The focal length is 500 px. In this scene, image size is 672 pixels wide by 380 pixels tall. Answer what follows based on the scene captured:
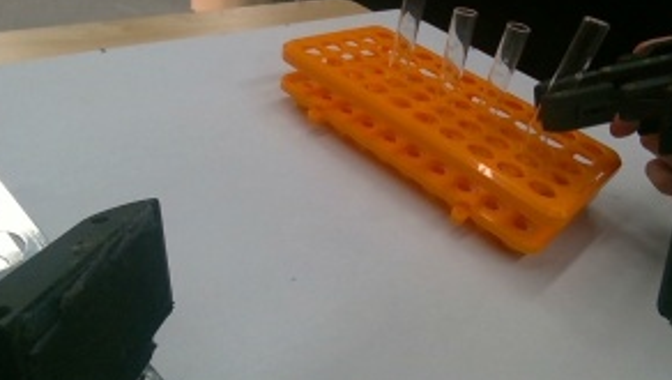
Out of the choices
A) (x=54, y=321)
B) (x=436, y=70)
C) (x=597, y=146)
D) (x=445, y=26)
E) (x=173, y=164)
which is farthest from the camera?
(x=445, y=26)

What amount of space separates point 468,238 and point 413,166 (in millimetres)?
61

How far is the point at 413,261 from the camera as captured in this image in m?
0.296

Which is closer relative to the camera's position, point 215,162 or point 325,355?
point 325,355

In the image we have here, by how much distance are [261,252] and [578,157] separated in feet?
0.751

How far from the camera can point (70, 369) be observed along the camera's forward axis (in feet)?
0.210

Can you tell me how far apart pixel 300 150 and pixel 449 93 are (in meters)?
0.121

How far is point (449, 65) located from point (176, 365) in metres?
0.245

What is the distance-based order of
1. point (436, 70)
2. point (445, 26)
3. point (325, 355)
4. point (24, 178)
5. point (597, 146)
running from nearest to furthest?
point (325, 355) → point (24, 178) → point (597, 146) → point (436, 70) → point (445, 26)

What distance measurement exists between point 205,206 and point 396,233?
118 mm

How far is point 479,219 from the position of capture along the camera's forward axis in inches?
12.32

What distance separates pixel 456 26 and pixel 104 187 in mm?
236

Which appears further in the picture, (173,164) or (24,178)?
(173,164)

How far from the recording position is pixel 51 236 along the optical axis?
0.261 meters

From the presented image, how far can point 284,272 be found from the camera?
0.887ft

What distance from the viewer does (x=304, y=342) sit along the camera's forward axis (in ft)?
0.781

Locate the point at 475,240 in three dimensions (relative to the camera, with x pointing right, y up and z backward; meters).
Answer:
(0.092, -0.033, -0.322)

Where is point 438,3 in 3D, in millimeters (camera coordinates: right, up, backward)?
(279, 503, -1352)

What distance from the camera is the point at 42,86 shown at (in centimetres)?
37.0

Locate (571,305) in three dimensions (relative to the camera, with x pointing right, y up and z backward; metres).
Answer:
(0.142, -0.069, -0.290)

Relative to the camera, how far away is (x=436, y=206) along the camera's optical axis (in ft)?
1.125

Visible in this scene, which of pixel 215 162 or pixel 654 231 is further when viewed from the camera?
pixel 654 231

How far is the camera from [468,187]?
1.070ft
